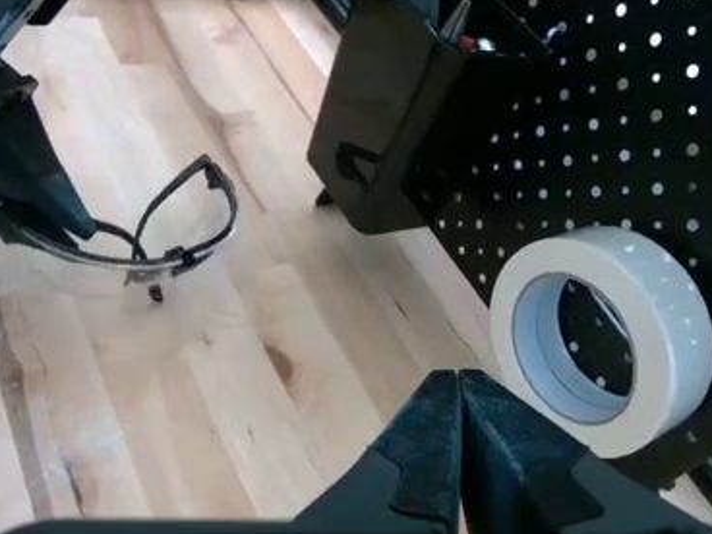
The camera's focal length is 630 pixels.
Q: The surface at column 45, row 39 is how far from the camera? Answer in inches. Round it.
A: I'd say 20in.
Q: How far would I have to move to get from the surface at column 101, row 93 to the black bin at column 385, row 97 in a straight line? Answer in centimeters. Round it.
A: roughly 25cm
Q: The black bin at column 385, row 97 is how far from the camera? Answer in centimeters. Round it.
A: About 33cm from the camera.
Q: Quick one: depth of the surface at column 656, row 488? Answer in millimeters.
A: Close to 316mm.
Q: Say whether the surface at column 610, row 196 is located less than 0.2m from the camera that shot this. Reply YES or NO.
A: NO
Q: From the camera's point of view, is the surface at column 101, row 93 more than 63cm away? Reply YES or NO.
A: NO
